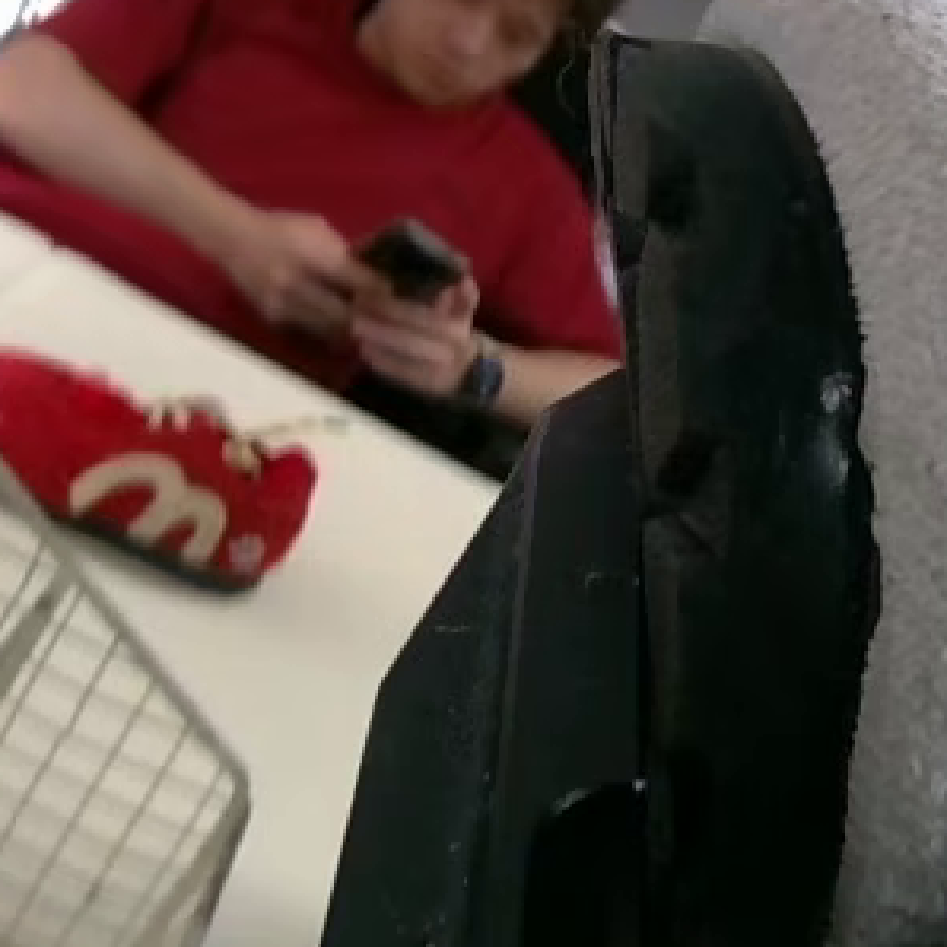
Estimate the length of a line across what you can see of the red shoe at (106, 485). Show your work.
Physical size: about 5.8 cm
Edge pixels: (84, 533), (145, 404)
Size in the image = sqrt((145 - 84)^2 + (533 - 404)^2) = 143 px
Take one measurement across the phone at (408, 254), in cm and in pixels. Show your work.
Physical size: about 6.3 cm
Edge pixels: (385, 230), (443, 289)
Size in the image = sqrt((443 - 385)^2 + (289 - 230)^2) = 83 px
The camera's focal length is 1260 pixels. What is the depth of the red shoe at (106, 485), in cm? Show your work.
Distance = focal length * physical size / size in the image = 1260 * 5.8 / 143 = 51.1 cm
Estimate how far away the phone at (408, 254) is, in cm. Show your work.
Distance = focal length * physical size / size in the image = 1260 * 6.3 / 83 = 95.6 cm
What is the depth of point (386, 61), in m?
1.160
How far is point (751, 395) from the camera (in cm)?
6.3
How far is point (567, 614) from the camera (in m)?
0.064
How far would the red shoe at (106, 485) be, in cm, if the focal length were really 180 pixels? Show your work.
Distance = focal length * physical size / size in the image = 180 * 5.8 / 143 = 7.3 cm
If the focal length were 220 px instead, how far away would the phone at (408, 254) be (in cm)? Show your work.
Distance = focal length * physical size / size in the image = 220 * 6.3 / 83 = 16.7 cm
